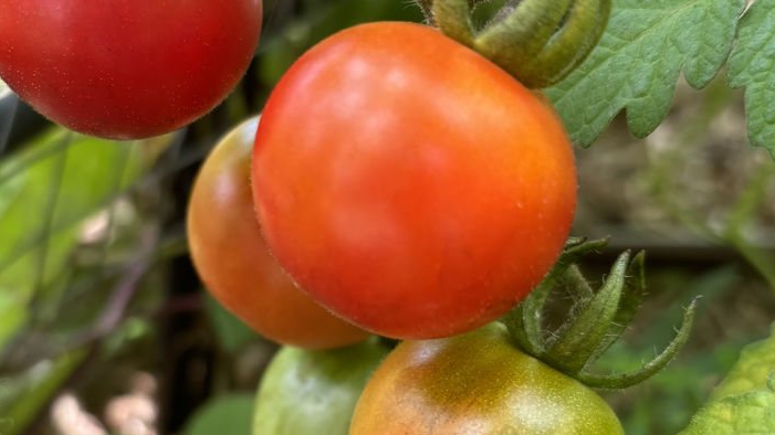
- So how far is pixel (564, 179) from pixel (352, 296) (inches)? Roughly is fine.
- 1 inch
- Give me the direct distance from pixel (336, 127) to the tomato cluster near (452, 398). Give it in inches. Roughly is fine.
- 2 inches
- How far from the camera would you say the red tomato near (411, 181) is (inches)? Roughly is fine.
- 7 inches
